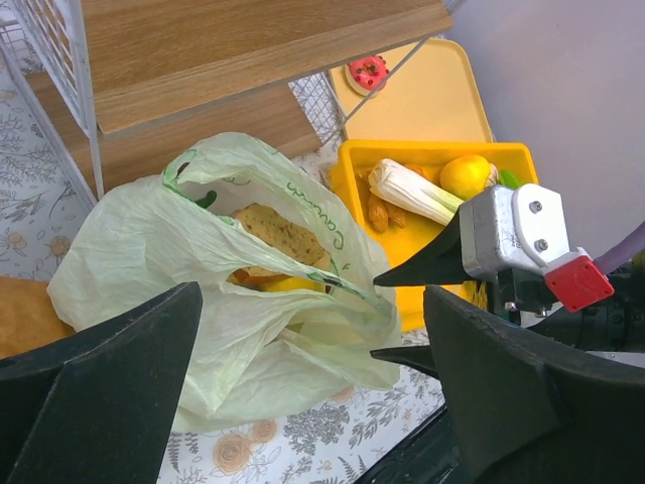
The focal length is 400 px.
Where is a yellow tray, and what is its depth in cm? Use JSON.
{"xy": [359, 155], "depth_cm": 52.1}
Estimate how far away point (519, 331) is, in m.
0.097
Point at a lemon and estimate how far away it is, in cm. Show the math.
Location: (465, 175)
Endpoints: (455, 195), (475, 155)
Size in the image = sqrt((475 - 455)^2 + (195 - 155)^2) = 45 px
Real size ≈ 6.6 cm
Distance from the camera = focal length * real size / size in the image = 400 * 6.6 / 45 = 58.7 cm
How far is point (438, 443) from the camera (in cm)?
53.2
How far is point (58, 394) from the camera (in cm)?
6.8
